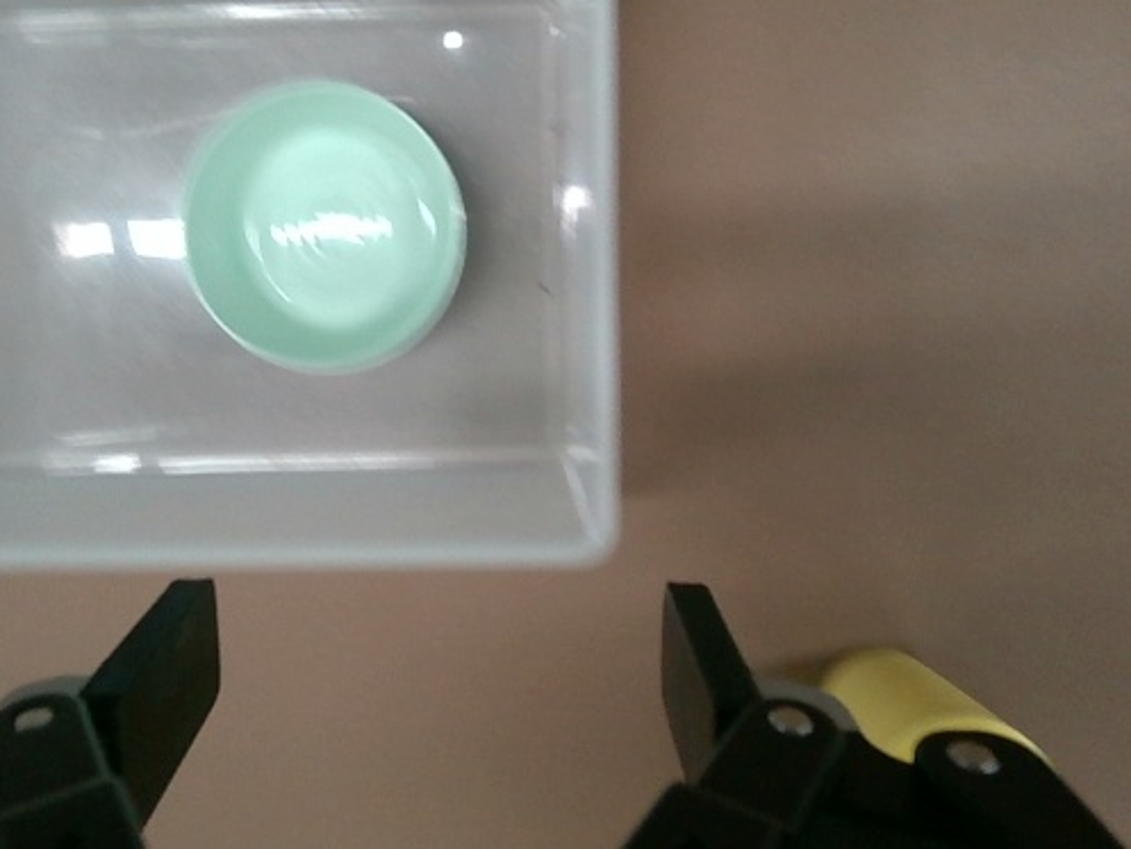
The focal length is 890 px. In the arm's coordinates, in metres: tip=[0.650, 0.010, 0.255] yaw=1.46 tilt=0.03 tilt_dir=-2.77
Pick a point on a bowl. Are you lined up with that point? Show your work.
Bowl: at (324, 224)
Where the gripper would land: (482, 409)
Offset right in the image ≈ -0.072 m
Offset up in the image ≈ 0.090 m
Image right, in the arm's axes = (cos(yaw), sin(yaw)) = (cos(1.46), sin(1.46)) = (0.111, 0.994)
Image up, in the arm's axes = (-sin(yaw), cos(yaw)) = (-0.994, 0.111)
Move = offset right · image right + offset up · image up = -0.072 · (0.111, 0.994) + 0.090 · (-0.994, 0.111) = (-0.097, -0.062) m
Goal = tip + move = (0.650, 0.010) + (-0.097, -0.062) = (0.553, -0.052) m
Distance to move = √((-0.097)² + (-0.062)²) = 0.115 m
Lined up (within 0.02 m)? 0.115 ≥ 0.02, so no
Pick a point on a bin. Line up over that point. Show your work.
Bin: at (590, 212)
Where the gripper would land: (482, 409)
Offset right in the image ≈ 0.045 m
Offset up in the image ≈ 0.089 m
Image right, in the arm's axes = (cos(yaw), sin(yaw)) = (cos(1.46), sin(1.46)) = (0.111, 0.994)
Image up, in the arm's axes = (-sin(yaw), cos(yaw)) = (-0.994, 0.111)
Move = offset right · image right + offset up · image up = 0.045 · (0.111, 0.994) + 0.089 · (-0.994, 0.111) = (-0.083, 0.055) m
Goal = tip + move = (0.650, 0.010) + (-0.083, 0.055) = (0.567, 0.065) m
Distance to move = √((-0.083)² + 0.055²) = 0.100 m
Lined up before the move (within 0.02 m)? 0.100 ≥ 0.02, so no
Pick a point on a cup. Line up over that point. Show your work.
Cup: at (897, 686)
Where the gripper would land: (482, 409)
Offset right in the image ≈ 0.186 m
Offset up in the image ≈ -0.123 m
Image right, in the arm's axes = (cos(yaw), sin(yaw)) = (cos(1.46), sin(1.46)) = (0.111, 0.994)
Image up, in the arm's axes = (-sin(yaw), cos(yaw)) = (-0.994, 0.111)
Move = offset right · image right + offset up · image up = 0.186 · (0.111, 0.994) + (-0.123) · (-0.994, 0.111) = (0.143, 0.171) m
Goal = tip + move = (0.650, 0.010) + (0.143, 0.171) = (0.793, 0.181) m
Distance to move = √(0.143² + 0.171²) = 0.223 m
Lined up before the move (within 0.02 m)? 0.223 ≥ 0.02, so no
